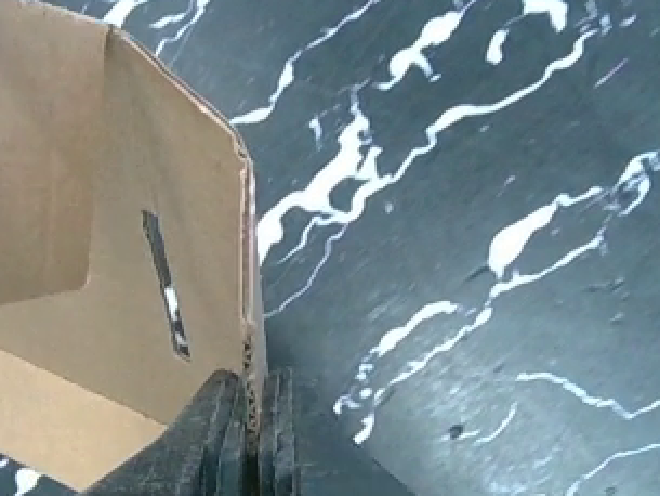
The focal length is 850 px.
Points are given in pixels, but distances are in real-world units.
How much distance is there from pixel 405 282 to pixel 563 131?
0.068 metres

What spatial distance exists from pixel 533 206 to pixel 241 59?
0.109m

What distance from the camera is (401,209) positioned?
0.265 metres

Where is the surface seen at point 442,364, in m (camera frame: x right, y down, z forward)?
(0.033, 0.034, 0.248)

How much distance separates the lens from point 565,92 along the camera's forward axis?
26.9 cm

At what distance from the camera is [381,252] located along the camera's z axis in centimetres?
26.1

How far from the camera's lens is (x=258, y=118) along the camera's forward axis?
28.2cm

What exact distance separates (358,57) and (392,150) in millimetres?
35

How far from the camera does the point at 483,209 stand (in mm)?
261

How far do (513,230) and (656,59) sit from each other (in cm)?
7.0

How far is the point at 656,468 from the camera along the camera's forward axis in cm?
23.1

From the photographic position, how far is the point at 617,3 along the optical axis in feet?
0.903

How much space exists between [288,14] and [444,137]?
0.070m

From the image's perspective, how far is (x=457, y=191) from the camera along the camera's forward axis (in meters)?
0.264

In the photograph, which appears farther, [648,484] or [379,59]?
[379,59]

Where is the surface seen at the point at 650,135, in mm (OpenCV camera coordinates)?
(96, -34, 260)

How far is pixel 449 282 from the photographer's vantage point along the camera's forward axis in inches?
10.06

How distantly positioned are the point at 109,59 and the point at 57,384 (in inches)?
5.68

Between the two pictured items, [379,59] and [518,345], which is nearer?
[518,345]

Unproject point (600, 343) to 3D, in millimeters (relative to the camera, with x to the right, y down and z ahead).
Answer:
(77, 27, 244)
